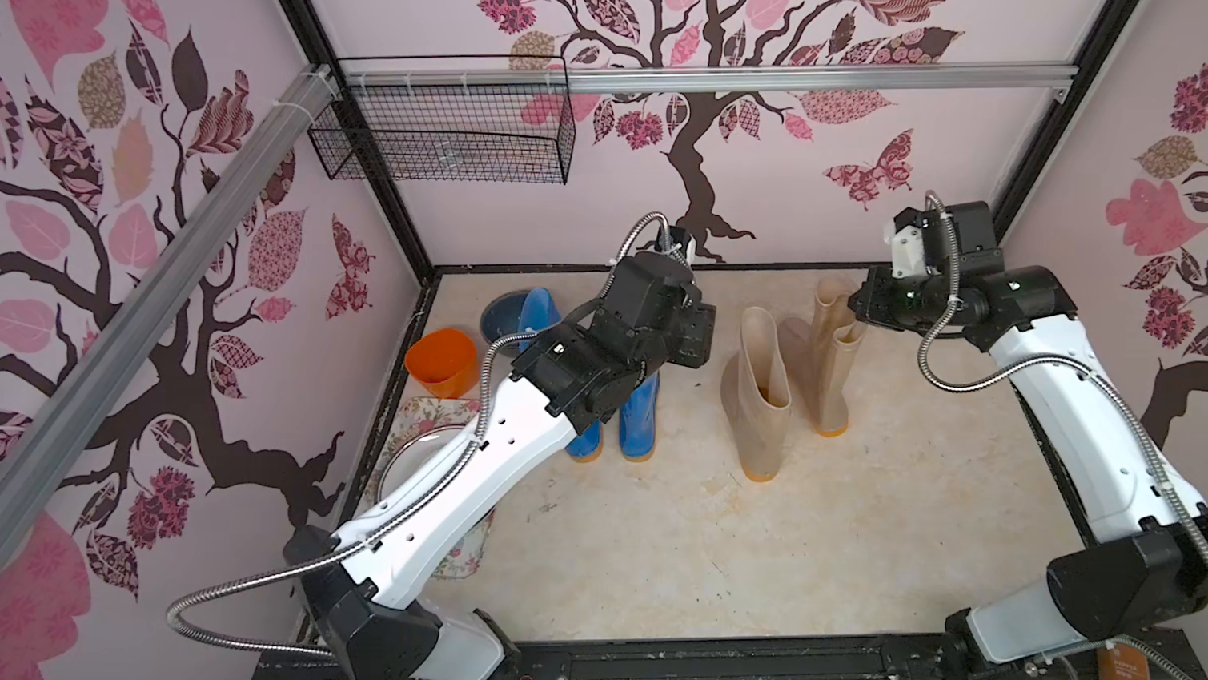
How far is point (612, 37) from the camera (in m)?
0.908
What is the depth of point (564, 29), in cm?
89.5
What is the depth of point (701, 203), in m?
1.163
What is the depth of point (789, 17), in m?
0.891
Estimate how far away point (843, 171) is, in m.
1.126
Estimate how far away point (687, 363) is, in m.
0.633
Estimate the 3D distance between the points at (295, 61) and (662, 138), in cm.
57.6
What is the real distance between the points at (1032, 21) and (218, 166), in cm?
116.9
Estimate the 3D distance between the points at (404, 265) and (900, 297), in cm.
99.3
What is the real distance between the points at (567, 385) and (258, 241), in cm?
59.7
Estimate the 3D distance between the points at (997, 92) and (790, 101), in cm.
36.0
